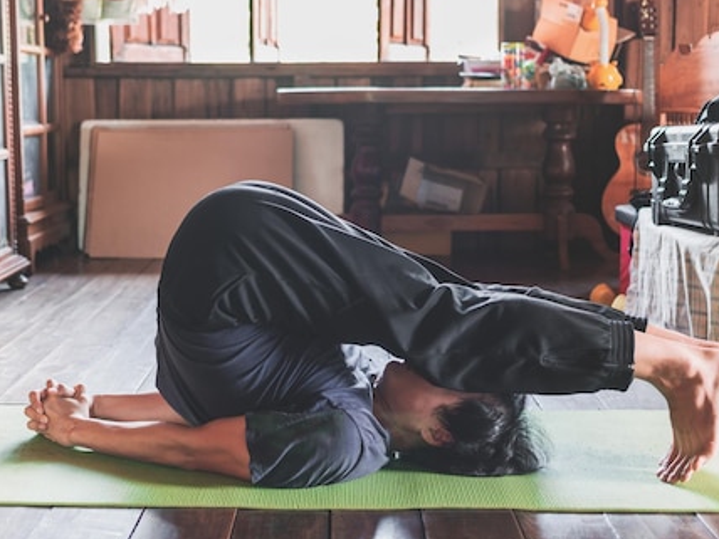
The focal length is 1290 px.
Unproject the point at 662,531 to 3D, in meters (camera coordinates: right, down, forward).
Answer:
(0.47, 0.41, 2.01)

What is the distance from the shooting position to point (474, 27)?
555cm

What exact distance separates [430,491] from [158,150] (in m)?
3.48

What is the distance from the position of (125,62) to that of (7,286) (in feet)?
4.54

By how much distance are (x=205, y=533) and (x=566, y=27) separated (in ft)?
12.4

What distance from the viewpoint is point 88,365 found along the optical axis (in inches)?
128

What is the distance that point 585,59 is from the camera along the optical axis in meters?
5.29

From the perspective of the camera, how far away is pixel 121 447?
7.51 feet

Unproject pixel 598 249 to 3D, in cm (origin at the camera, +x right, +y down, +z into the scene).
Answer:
(98, -8, 534)

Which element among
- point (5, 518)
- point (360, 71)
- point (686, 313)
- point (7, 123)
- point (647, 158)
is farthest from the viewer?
point (360, 71)

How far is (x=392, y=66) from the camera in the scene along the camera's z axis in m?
5.47

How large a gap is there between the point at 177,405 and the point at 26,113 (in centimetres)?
308

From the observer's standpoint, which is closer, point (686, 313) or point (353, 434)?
point (353, 434)

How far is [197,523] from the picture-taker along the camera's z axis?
6.57 ft

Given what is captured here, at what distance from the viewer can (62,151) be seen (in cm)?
559

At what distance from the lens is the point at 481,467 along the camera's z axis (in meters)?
2.24

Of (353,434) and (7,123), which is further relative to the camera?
(7,123)

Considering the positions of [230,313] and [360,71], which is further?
[360,71]

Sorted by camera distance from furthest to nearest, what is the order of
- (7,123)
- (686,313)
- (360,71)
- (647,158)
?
(360,71) > (7,123) > (647,158) > (686,313)

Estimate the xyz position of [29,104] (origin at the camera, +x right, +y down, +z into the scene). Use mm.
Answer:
(-1317, -658, 5106)

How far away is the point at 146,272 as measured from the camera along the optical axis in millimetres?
4962

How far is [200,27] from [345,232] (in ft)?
12.1

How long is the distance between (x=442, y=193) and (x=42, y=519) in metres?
3.63
